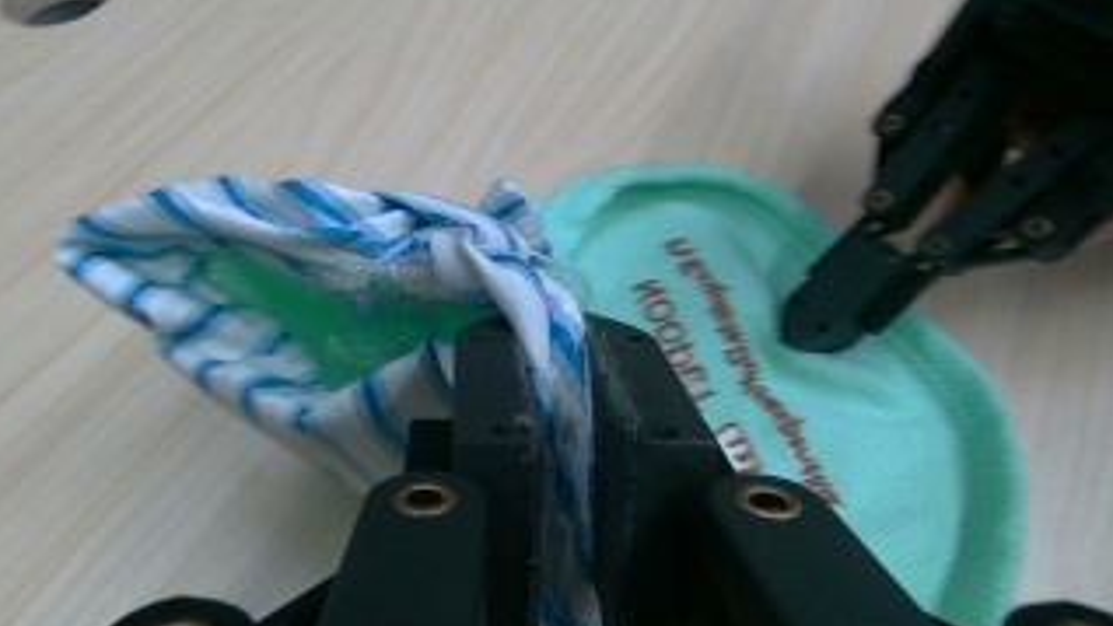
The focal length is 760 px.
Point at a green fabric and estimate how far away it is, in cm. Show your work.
Pixel: (873, 421)
Endpoints: (596, 174), (1016, 561)
Size in the image = sqrt((1016 - 596)^2 + (561 - 174)^2) = 571 px
Real size: about 17.1 cm
Distance from the camera = focal length * real size / size in the image = 760 * 17.1 / 571 = 22.8 cm
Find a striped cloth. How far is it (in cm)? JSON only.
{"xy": [365, 243], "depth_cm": 11.7}
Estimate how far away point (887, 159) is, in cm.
21.9
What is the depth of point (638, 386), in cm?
8.6
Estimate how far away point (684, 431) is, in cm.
7.7
